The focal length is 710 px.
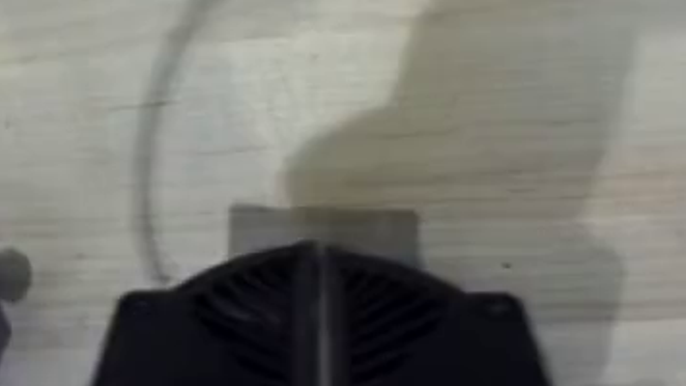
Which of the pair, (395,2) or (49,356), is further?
(49,356)

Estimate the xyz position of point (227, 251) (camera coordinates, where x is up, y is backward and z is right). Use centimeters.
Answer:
(-1.8, -21.3, -3.5)

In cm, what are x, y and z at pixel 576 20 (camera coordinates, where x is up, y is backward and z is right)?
(4.5, -18.9, 6.1)

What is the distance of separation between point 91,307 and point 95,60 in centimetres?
7.8

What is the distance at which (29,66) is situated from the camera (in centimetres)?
20.5

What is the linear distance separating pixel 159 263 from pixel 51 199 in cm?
3.9

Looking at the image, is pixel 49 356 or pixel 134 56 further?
pixel 49 356

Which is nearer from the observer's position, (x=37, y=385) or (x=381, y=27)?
(x=381, y=27)

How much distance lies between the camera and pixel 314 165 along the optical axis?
0.204 metres

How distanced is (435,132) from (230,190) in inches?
2.44

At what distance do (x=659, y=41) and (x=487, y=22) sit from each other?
0.044 metres

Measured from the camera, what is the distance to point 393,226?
206 mm

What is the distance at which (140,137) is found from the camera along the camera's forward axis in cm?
20.7

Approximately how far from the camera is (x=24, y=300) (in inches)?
8.79

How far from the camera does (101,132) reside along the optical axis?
0.682 feet

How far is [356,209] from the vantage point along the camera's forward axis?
0.676 ft

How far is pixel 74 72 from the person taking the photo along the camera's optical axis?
0.204 metres

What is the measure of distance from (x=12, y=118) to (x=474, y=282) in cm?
14.6

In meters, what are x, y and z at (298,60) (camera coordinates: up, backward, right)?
(0.037, -0.198, -0.013)

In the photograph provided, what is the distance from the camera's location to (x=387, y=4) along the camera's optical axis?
0.192m

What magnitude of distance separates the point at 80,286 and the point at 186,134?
0.202ft
